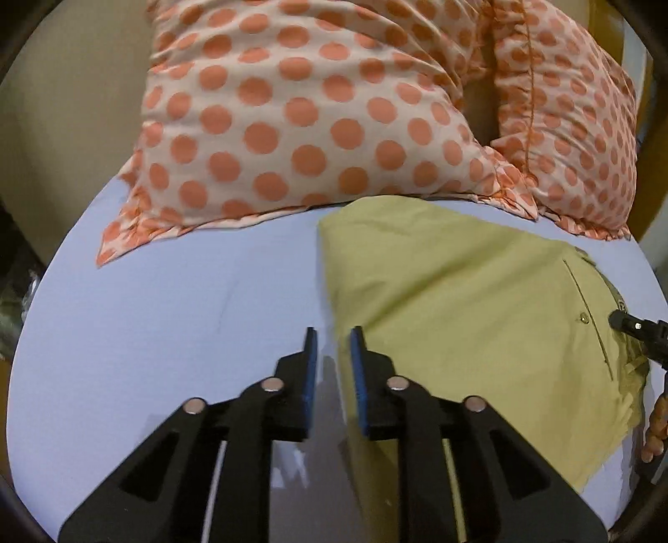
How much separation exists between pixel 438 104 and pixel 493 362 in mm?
248

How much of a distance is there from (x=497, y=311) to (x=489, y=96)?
36.1 cm

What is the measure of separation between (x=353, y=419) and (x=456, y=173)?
242 mm

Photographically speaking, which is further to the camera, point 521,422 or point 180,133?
point 180,133

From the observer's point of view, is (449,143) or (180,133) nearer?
(180,133)

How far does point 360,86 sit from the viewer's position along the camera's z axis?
0.184 meters

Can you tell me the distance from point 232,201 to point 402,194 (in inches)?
6.32

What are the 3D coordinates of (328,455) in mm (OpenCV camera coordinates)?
(-2, 99, 115)

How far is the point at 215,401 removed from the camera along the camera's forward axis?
0.132 meters

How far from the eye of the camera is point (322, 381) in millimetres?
143

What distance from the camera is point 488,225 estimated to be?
18.5cm

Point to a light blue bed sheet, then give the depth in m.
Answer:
(167, 318), 0.163 m

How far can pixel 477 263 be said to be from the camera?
0.159 m

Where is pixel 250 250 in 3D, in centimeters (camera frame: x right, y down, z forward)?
(-6.8, -1.9, 20.5)

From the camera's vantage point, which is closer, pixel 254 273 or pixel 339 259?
pixel 339 259

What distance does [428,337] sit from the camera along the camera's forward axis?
128mm

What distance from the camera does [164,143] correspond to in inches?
6.85

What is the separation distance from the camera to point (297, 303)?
0.177 m
